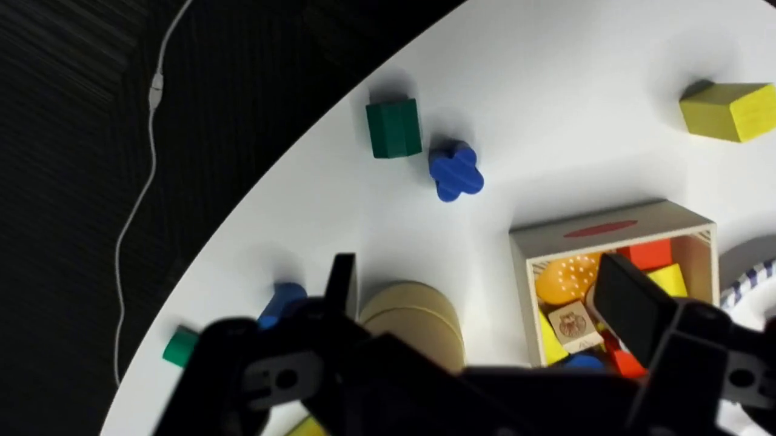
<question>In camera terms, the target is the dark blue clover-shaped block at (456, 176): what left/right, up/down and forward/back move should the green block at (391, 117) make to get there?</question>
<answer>49 millimeters right, 40 millimeters down, 18 millimeters forward</answer>
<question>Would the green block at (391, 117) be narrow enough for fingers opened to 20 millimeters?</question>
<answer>No</answer>
